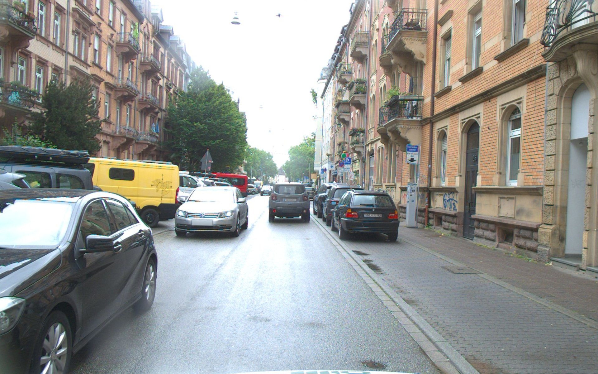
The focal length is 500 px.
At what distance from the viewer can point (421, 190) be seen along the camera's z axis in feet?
68.1

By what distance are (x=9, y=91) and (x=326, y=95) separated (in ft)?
178

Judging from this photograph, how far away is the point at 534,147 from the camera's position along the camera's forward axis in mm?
11769

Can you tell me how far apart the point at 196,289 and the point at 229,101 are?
165ft

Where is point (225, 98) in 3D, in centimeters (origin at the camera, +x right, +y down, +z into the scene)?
(-878, -917, 5653)

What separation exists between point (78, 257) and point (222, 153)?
176 feet

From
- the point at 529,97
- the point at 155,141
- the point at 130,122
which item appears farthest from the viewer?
the point at 155,141

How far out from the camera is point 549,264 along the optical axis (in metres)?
10.3

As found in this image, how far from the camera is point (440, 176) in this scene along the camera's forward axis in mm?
19233

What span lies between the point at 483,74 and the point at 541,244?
19.4 ft

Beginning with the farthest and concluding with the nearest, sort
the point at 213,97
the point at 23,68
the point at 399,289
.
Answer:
the point at 213,97 → the point at 23,68 → the point at 399,289

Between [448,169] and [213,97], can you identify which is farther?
[213,97]

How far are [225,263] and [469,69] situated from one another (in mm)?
10792

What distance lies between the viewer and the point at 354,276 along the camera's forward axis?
8.53 meters

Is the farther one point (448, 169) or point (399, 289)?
point (448, 169)

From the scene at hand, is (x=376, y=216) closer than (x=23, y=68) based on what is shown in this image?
Yes

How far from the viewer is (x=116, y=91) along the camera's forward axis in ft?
136

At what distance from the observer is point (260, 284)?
7.84m

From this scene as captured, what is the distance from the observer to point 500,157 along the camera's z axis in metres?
13.7

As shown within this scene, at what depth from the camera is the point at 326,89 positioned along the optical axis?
2948 inches

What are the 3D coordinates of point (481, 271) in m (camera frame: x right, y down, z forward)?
(3.30, 1.56, 9.35)

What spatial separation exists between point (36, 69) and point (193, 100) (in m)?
26.6

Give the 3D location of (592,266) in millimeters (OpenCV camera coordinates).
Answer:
(5290, 1437, 9202)
